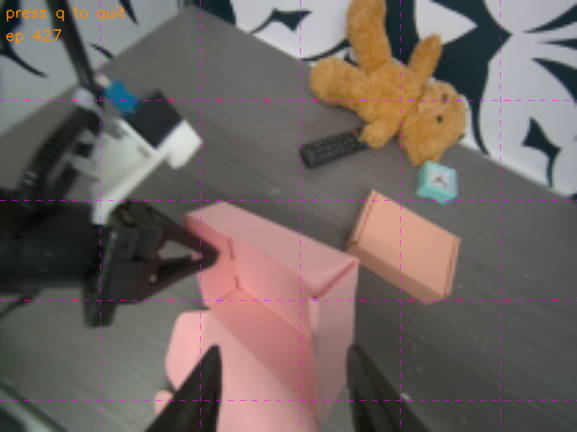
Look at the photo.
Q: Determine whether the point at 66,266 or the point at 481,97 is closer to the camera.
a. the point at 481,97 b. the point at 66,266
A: b.
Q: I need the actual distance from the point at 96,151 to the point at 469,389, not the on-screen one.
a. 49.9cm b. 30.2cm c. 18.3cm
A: a.
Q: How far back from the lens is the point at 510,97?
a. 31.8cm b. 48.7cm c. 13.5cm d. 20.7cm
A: b.
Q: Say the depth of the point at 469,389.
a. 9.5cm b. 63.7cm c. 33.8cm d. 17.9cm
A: c.
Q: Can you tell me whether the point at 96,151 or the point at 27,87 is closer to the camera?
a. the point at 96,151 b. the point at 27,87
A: a.
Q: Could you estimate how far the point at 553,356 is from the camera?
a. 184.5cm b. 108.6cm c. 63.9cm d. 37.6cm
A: d.
